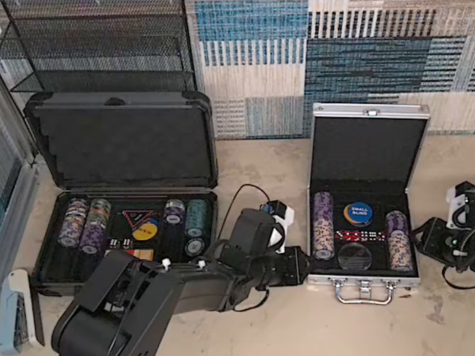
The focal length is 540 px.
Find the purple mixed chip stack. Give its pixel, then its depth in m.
(92, 236), 1.021 m
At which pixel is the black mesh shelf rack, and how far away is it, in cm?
(61, 41), 105.5 cm
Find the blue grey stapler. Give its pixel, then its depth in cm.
(17, 310), 93.9 cm
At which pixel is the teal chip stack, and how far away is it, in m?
(198, 209), 1.059 m
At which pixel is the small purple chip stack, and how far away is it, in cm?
(173, 212), 105.8 cm
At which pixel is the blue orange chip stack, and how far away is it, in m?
(69, 235), 1.022 m
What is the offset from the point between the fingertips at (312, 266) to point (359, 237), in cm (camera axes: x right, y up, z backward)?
9.5, 4.9, -4.8
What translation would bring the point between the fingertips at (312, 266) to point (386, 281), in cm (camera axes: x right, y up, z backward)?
13.1, -2.4, 2.2
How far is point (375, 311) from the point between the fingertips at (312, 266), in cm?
13.8
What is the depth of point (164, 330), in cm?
57.2
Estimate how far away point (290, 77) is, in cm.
114.2
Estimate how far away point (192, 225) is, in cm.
104.0
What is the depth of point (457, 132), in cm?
126.6
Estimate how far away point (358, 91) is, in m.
1.178
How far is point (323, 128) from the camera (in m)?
0.965
